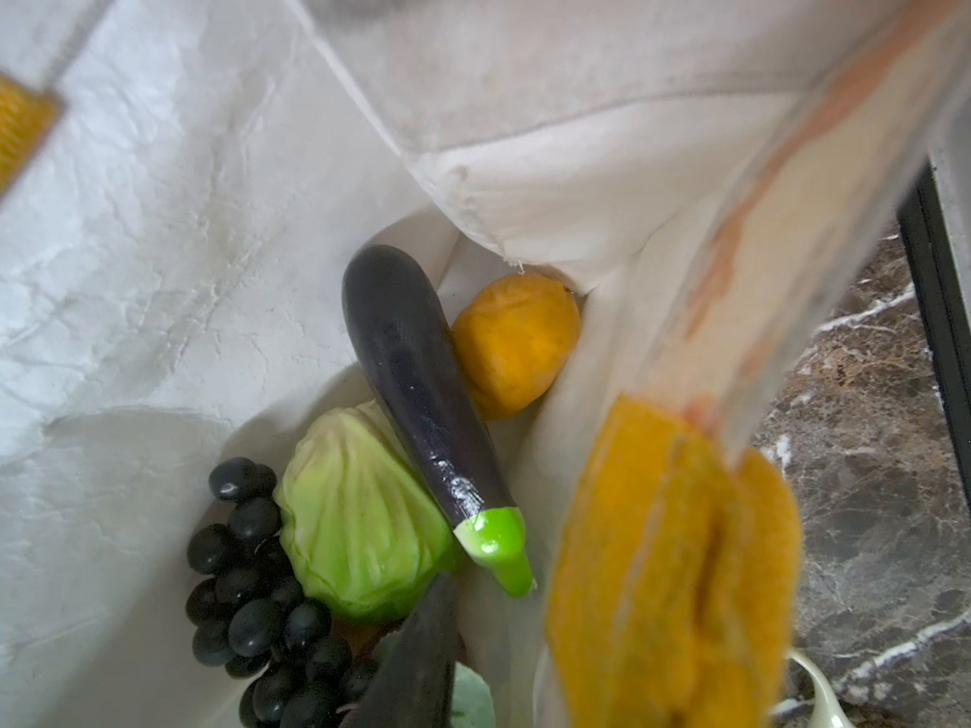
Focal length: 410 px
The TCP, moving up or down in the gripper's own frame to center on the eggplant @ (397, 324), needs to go 3.8 cm up.
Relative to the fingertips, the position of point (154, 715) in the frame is lower.
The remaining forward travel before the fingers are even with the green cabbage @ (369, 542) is 4.0 cm.
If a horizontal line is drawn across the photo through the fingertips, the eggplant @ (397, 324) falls above it.
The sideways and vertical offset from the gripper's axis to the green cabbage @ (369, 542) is 4.7 cm to the left and 3.1 cm down.
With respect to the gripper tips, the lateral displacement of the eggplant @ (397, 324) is 3.4 cm to the left.
